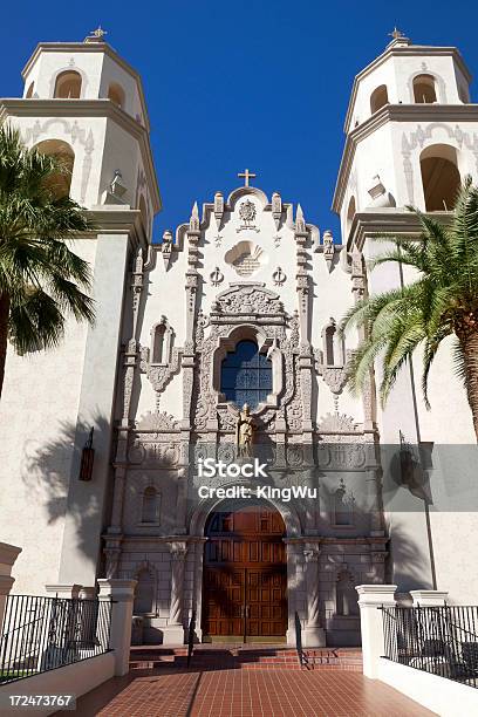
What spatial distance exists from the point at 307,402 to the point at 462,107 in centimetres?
1388

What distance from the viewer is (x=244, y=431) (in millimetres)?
19109

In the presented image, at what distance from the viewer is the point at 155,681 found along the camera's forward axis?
503 inches

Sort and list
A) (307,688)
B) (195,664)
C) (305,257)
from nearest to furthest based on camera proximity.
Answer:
(307,688)
(195,664)
(305,257)

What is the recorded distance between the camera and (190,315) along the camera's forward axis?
21.1 meters

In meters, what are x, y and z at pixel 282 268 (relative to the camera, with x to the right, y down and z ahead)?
(1.62, -3.31, 22.23)

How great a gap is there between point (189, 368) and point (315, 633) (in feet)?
29.4

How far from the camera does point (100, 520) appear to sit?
17.5 m

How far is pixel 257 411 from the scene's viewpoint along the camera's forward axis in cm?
1977

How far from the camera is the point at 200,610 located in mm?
17547

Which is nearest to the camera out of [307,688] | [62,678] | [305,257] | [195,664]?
[62,678]

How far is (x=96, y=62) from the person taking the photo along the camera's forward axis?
25094 millimetres

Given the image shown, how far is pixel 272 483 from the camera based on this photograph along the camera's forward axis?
1891 centimetres

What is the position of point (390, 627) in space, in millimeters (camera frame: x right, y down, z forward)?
(3299, 5847, 13109)

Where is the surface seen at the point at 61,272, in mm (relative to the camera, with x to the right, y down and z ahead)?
(-4240, -2057, 14398)

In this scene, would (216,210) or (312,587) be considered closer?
(312,587)

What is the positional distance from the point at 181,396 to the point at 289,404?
363 cm

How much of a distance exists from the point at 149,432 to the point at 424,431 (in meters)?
8.70

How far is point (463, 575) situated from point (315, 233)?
1278 centimetres

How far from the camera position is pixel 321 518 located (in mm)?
18516

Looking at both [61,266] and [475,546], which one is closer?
[61,266]

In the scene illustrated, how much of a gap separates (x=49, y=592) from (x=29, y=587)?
1238 millimetres

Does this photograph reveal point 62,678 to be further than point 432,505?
No
